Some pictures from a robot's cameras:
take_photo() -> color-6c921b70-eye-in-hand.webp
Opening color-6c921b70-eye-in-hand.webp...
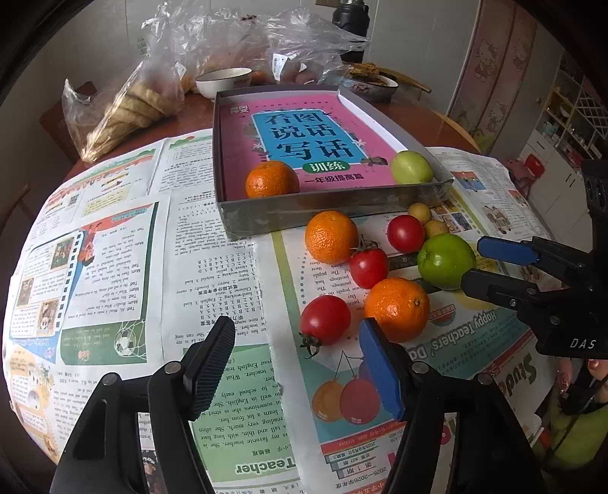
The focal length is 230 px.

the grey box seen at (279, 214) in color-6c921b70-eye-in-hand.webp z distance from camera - 17.2cm
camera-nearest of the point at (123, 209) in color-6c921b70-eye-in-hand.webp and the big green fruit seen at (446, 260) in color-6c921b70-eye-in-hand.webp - the big green fruit seen at (446, 260) in color-6c921b70-eye-in-hand.webp
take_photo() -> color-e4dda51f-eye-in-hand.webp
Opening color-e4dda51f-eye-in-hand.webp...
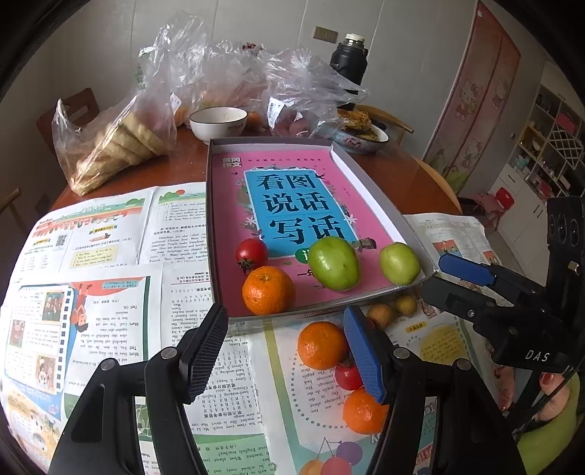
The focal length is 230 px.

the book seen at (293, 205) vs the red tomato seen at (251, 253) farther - the book
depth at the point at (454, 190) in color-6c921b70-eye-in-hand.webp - 25.2cm
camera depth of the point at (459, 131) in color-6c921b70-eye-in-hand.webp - 45.9cm
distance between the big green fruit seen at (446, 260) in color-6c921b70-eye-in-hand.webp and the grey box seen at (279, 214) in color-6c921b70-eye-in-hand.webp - 12.9cm
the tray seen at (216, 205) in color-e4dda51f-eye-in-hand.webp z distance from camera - 26.3cm
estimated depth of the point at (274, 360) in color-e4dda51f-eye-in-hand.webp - 16.9cm
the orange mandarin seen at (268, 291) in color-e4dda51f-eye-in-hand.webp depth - 15.9cm
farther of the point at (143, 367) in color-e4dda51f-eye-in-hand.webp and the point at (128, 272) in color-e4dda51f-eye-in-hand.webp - the point at (128, 272) in color-e4dda51f-eye-in-hand.webp
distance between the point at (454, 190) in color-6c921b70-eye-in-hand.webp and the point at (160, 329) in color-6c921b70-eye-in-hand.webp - 35.2cm
